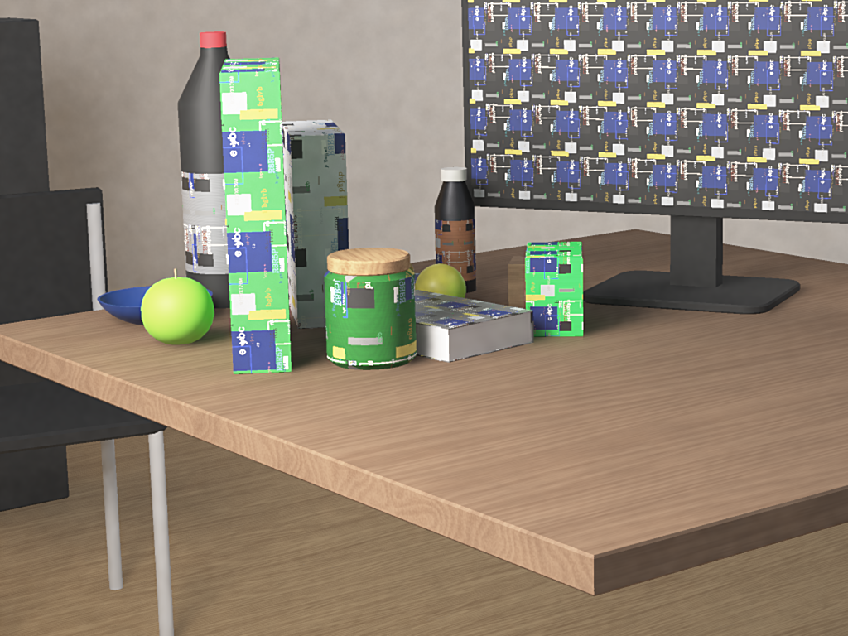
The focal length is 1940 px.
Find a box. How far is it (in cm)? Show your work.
Location: (313, 212)
Endpoints: (313, 120), (321, 327)
Apparent size = √((321 − 313)² + (327 − 120)²) = 207 px
True size ≈ 23.6 cm
Depth = focal length × true size / apparent size = 1940 × 23.6 / 207 = 221.2 cm
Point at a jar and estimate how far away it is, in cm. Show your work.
Location: (370, 308)
Endpoints: (368, 247), (371, 369)
Apparent size = √((371 − 368)² + (369 − 247)²) = 122 px
True size ≈ 12.4 cm
Depth = focal length × true size / apparent size = 1940 × 12.4 / 122 = 197.2 cm
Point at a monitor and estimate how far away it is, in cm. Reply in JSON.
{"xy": [662, 125], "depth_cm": 220.5}
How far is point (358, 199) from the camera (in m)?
5.685
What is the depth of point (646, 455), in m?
1.580
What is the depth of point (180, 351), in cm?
200.9
